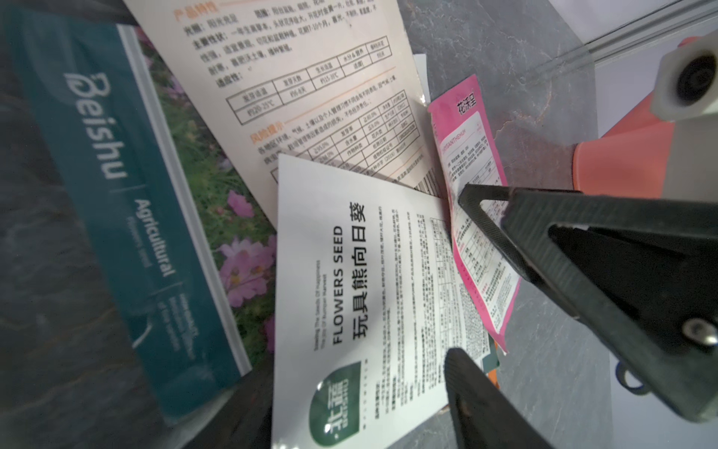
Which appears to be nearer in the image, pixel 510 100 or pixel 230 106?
pixel 230 106

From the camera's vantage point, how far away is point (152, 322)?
7.9 centimetres

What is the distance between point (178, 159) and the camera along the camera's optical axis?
3.22 inches

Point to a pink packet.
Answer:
[463, 117]

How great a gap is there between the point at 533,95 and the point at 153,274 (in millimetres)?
349

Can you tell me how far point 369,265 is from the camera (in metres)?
0.117

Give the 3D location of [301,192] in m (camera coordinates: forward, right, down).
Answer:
(0.102, -0.025, -0.011)

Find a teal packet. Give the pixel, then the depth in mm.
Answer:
[128, 214], 75 mm

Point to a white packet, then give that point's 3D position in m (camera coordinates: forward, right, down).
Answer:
[369,272], at (0.117, 0.004, 0.022)

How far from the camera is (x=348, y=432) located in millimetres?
101

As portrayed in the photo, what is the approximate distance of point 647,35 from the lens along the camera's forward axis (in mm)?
403

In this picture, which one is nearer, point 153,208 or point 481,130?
point 153,208

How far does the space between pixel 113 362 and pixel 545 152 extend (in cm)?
37.4

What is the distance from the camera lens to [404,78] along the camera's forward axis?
0.144 meters

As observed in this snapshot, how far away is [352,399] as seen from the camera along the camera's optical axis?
0.340 ft

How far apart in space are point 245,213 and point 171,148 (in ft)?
0.096

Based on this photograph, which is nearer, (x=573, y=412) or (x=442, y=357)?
(x=442, y=357)

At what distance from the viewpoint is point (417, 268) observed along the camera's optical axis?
5.49 inches

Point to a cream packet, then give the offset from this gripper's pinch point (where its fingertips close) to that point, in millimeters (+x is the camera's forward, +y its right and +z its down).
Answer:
[310,85], offset (14, -23, -105)

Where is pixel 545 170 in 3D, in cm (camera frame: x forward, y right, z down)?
(28.7, 20.9, -5.4)

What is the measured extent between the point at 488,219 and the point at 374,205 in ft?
0.264
